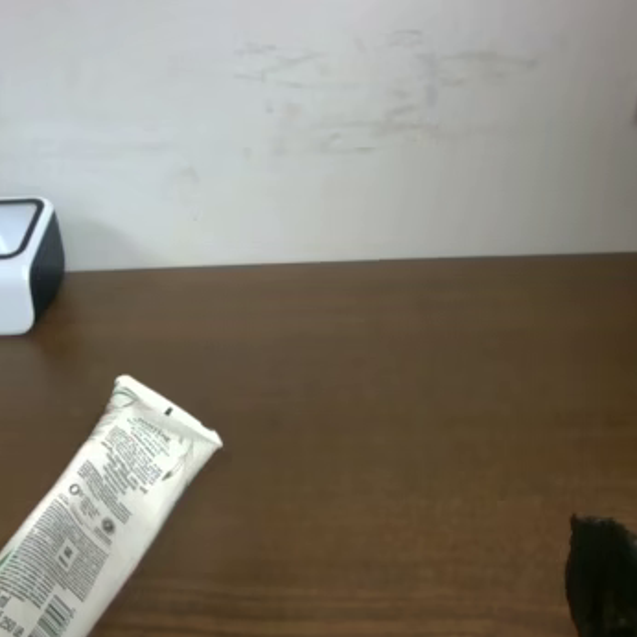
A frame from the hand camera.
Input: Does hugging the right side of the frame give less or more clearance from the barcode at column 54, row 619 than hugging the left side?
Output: More
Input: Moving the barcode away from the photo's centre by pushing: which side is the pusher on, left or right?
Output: Right
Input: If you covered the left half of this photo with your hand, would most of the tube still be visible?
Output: No
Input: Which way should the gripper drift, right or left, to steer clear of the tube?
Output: Right
